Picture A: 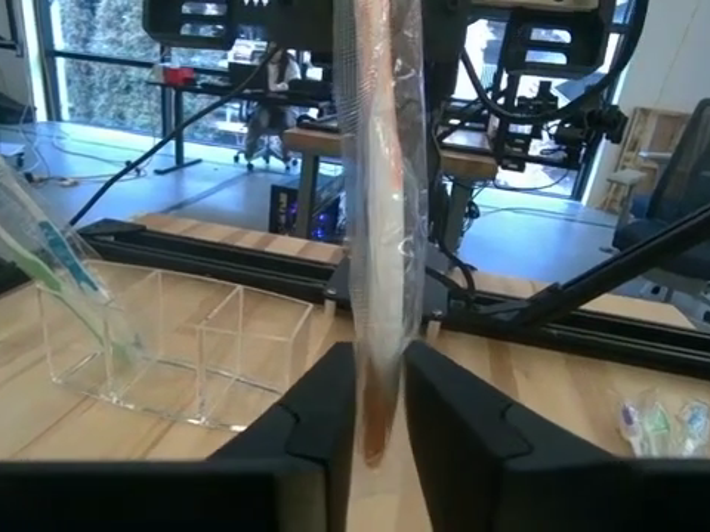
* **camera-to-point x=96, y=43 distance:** 4.188 meters
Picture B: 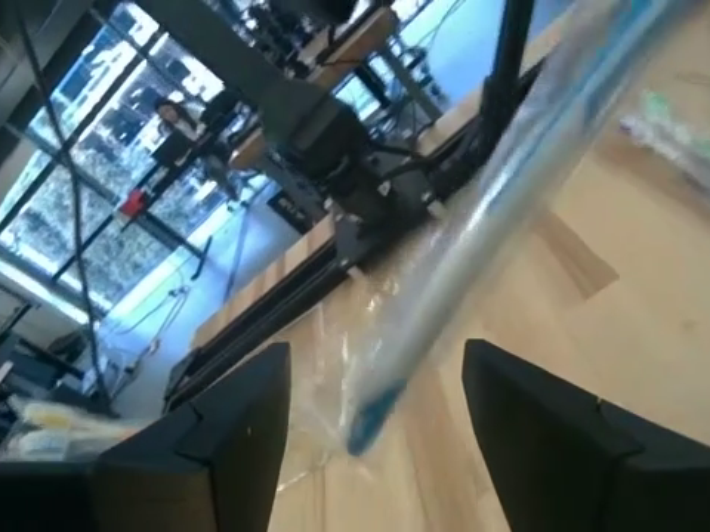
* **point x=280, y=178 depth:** 1.861 meters
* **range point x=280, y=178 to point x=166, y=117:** 2.501 meters
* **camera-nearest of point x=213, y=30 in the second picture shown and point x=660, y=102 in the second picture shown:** point x=660, y=102 in the second picture shown
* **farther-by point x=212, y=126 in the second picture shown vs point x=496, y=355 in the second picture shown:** 3.670 meters
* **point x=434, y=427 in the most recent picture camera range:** 0.316 meters
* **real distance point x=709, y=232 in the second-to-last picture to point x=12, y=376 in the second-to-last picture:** 0.578 meters
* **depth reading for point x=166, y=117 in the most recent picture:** 3.848 meters
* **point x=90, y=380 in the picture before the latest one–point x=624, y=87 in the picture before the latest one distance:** 4.055 meters
